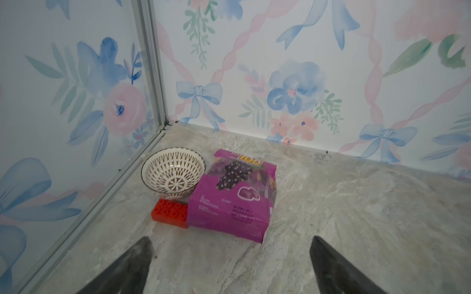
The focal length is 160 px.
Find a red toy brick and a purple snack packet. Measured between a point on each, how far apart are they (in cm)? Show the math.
Red toy brick: at (169, 213), depth ≈ 28.5 cm
Purple snack packet: at (232, 201), depth ≈ 26.0 cm
Difference in the image plane ≈ 11.2 cm
Depth difference = 28.5 - 26.0 = 2.5 cm
Straight-line distance = sqrt(difference in the image plane^2 + depth difference^2) = sqrt(11.2^2 + 2.5^2) = 11.5 cm
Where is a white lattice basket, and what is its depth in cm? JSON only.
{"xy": [173, 175], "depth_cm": 34.6}
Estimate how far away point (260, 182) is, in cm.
29.4
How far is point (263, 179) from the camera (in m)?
0.301
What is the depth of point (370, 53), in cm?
38.6
